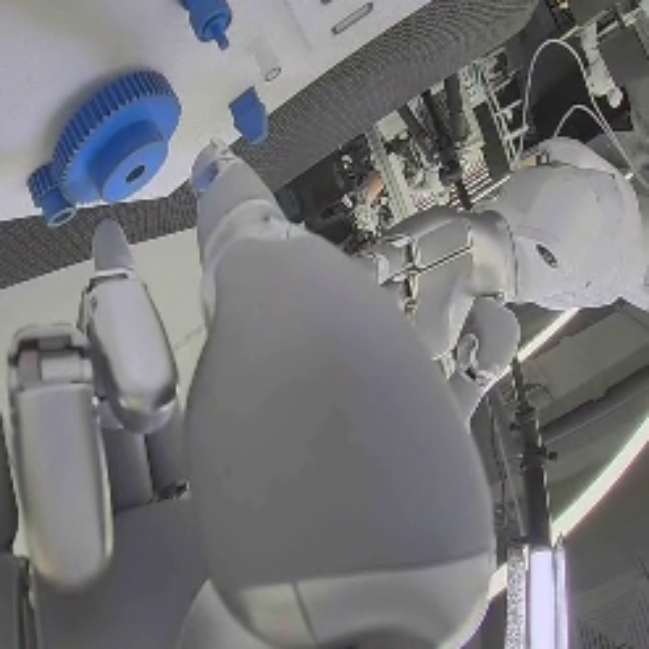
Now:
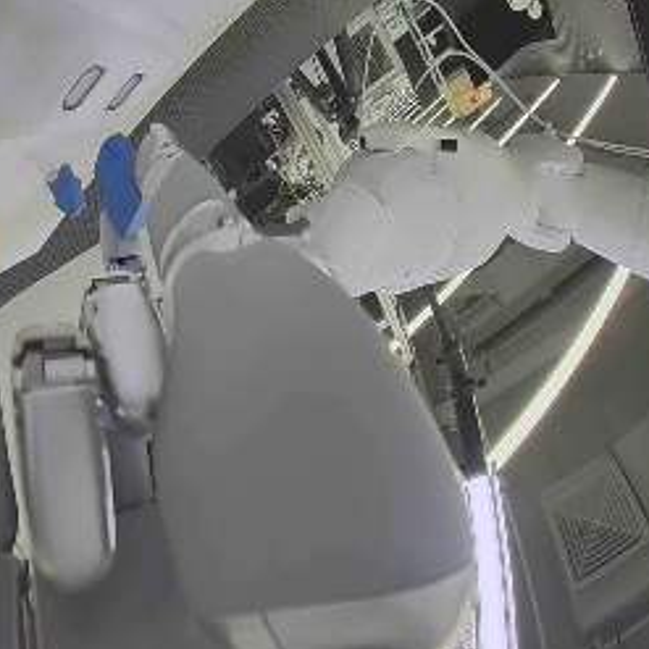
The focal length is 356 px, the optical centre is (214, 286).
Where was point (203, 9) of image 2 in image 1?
out of view
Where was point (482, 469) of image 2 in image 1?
[545, 541]
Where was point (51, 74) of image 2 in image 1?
out of view
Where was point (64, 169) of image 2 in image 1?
[252, 91]
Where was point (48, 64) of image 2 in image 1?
out of view
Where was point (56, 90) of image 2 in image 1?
out of view
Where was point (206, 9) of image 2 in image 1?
out of view
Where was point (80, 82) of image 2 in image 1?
out of view
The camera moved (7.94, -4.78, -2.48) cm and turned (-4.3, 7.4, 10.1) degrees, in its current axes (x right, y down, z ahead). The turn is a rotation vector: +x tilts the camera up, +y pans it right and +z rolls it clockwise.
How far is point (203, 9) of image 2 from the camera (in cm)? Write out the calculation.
In image 1: out of view, so can't triangulate
Depth by eye ≈ 17.2 cm
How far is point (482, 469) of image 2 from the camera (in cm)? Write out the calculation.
In image 1: (545, 541)
Lens distortion: too large to triangulate
Depth by eye ≈ 52.5 cm
